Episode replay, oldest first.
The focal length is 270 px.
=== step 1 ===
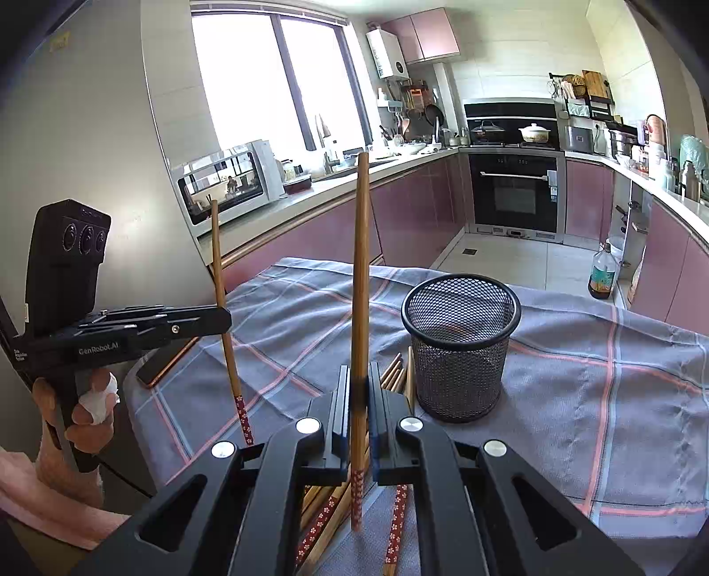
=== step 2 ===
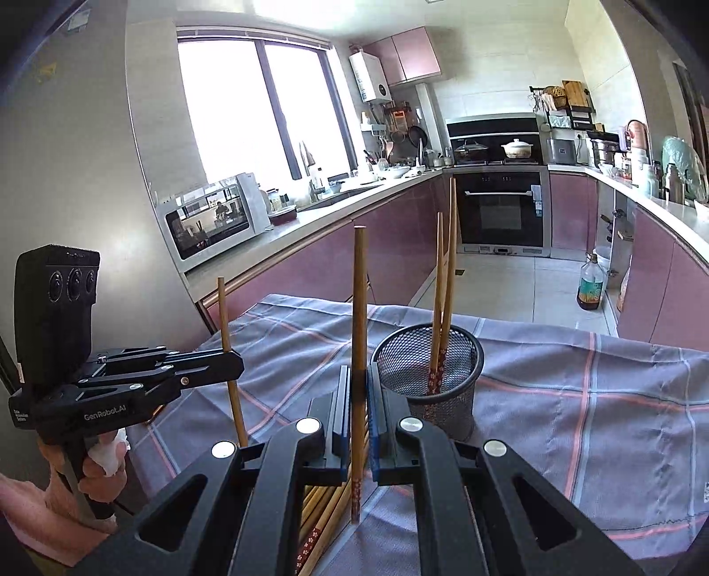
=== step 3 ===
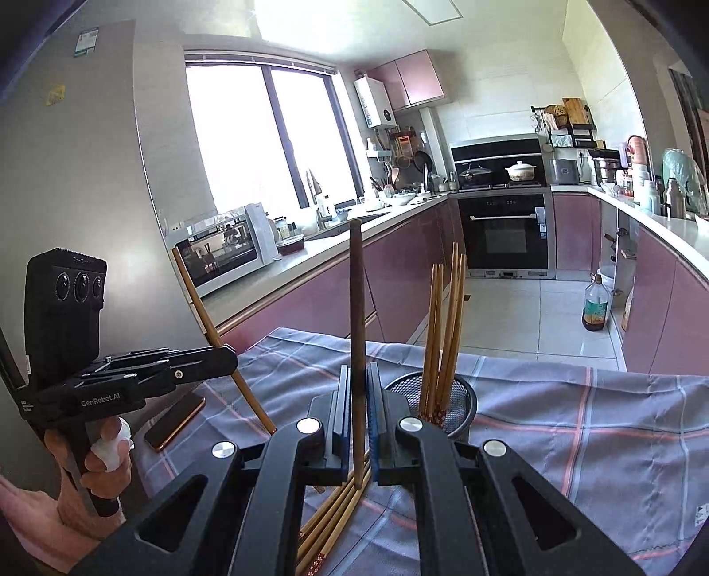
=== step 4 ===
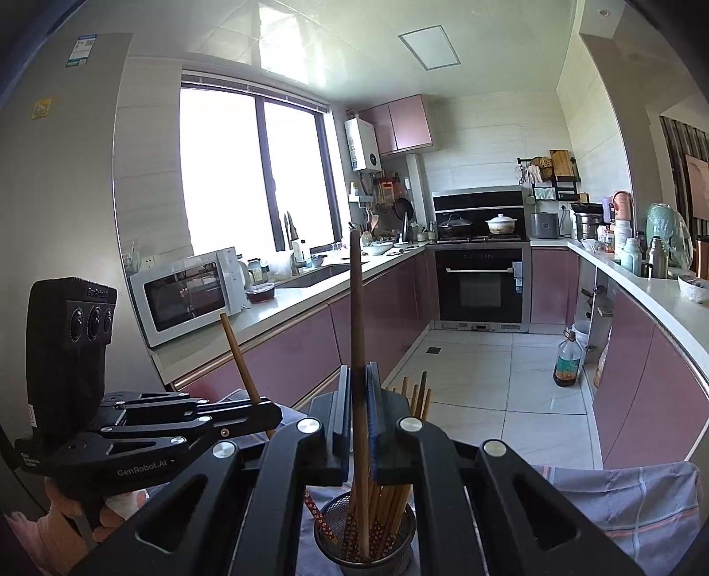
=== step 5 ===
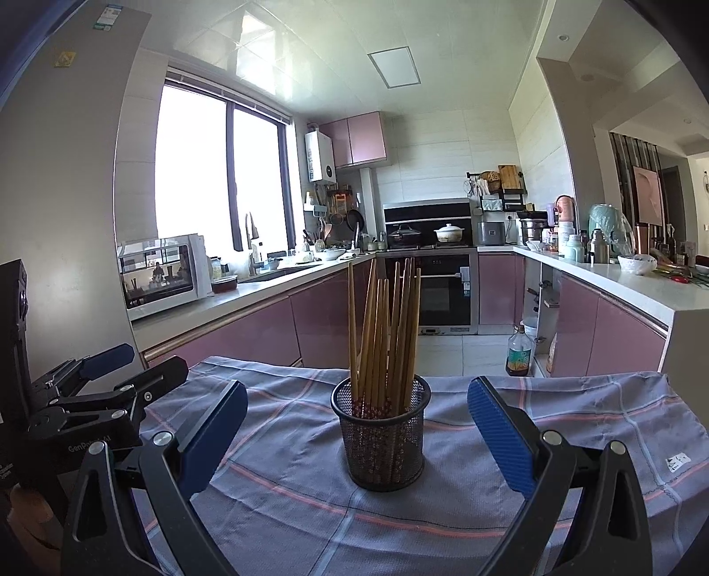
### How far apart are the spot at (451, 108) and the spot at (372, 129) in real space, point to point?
0.91 m

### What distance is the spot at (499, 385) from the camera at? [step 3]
0.31 m

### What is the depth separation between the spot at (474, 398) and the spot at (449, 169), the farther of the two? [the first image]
1.65 m

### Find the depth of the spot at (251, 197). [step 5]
1.94 m

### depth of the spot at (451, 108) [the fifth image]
2.19 m

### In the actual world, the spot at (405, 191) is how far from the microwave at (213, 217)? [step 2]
1.14 m

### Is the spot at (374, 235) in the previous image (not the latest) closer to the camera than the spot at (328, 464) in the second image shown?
no

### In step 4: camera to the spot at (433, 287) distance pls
2.36 m

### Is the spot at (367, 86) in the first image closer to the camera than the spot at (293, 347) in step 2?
no

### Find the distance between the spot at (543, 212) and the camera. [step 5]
1.58 m

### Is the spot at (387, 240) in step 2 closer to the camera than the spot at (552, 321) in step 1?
no

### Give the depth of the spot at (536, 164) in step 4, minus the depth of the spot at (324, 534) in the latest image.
1.69 m

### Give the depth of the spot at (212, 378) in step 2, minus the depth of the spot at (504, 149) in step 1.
-1.51 m

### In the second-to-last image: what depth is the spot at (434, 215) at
2.63 m

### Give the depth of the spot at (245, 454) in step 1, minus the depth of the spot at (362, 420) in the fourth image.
-0.04 m

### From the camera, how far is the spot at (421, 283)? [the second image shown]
1.84 m

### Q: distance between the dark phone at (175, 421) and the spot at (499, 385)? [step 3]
0.54 m

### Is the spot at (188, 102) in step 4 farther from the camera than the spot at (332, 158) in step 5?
no

